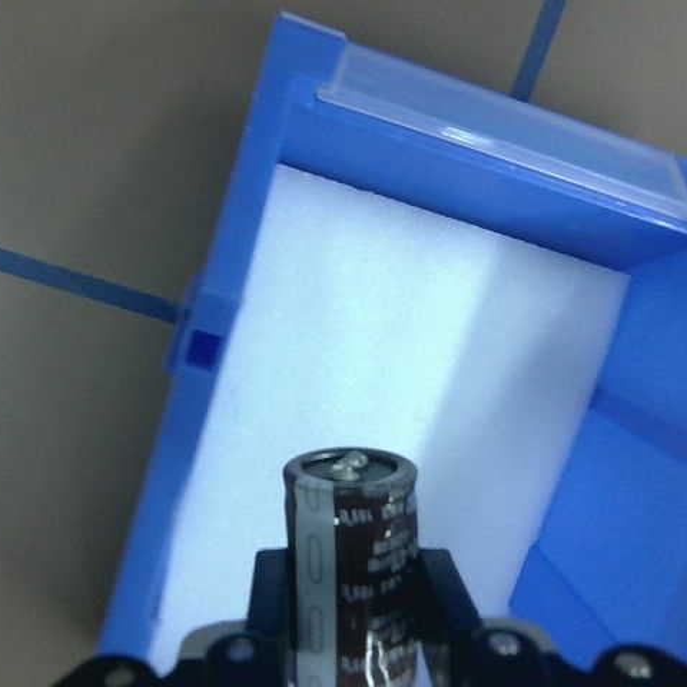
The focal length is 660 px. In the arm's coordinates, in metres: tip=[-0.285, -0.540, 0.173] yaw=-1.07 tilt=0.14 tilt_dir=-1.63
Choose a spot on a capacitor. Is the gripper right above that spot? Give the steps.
Capacitor: pixel (351, 504)
Where the gripper would land: (352, 587)
Offset right in the image ≈ -0.003 m
Offset up in the image ≈ 0.028 m
Image right, in the arm's axes = (cos(yaw), sin(yaw)) = (cos(-1.07), sin(-1.07)) = (0.480, -0.877)
Image up, in the arm's axes = (-sin(yaw), cos(yaw)) = (0.877, 0.480)
Move = offset right · image right + offset up · image up = -0.003 · (0.480, -0.877) + 0.028 · (0.877, 0.480) = (0.023, 0.016) m
New position = tip + move = (-0.285, -0.540) + (0.023, 0.016) = (-0.262, -0.524) m
Distance to move = √(0.023² + 0.016²) = 0.028 m
Lined up (within 0.02 m)? 0.028 ≥ 0.02, so no
